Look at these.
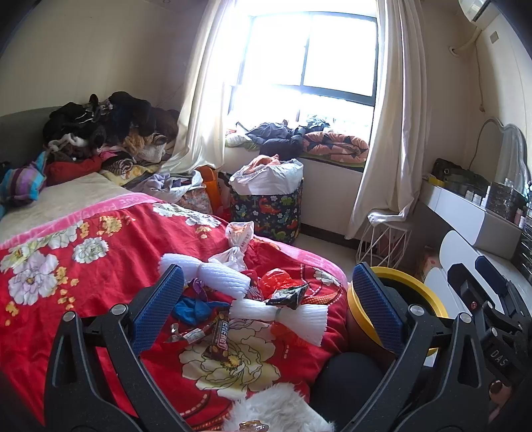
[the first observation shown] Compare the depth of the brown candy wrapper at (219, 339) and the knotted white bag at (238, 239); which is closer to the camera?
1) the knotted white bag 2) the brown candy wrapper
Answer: 2
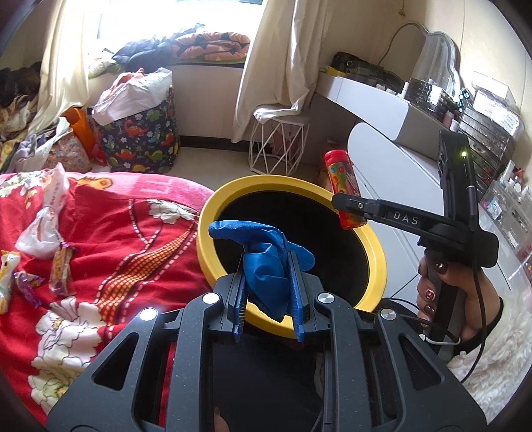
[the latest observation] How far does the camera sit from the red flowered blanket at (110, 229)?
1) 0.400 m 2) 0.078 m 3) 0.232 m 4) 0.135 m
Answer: 3
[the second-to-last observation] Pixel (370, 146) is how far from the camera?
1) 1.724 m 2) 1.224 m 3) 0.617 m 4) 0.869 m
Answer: 2
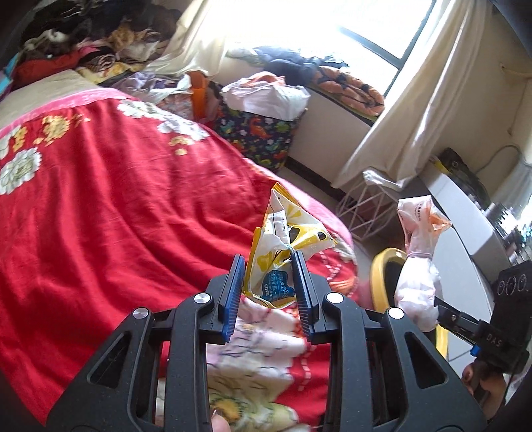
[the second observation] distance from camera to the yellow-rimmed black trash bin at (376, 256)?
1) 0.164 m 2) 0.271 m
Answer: 2
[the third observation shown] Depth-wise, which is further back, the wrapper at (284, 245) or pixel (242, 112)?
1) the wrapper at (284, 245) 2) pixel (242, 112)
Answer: 2
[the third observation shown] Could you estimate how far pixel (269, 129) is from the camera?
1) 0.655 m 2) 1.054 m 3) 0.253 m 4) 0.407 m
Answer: 2
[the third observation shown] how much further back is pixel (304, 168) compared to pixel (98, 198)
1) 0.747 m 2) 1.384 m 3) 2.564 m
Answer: 2
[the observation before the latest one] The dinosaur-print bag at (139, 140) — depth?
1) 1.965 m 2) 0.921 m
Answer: 2
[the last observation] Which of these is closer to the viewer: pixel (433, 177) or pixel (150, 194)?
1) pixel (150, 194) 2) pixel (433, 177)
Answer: 1
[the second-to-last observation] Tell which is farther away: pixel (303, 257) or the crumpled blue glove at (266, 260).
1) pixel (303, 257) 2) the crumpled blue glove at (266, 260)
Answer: 1
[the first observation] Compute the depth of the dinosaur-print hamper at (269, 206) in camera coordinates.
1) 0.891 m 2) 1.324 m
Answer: 2
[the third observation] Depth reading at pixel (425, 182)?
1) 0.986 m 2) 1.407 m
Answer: 1
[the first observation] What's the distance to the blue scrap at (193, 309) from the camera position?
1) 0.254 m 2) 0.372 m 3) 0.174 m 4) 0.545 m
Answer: 1
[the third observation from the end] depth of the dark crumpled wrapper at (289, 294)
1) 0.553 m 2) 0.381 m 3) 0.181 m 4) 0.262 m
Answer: 4
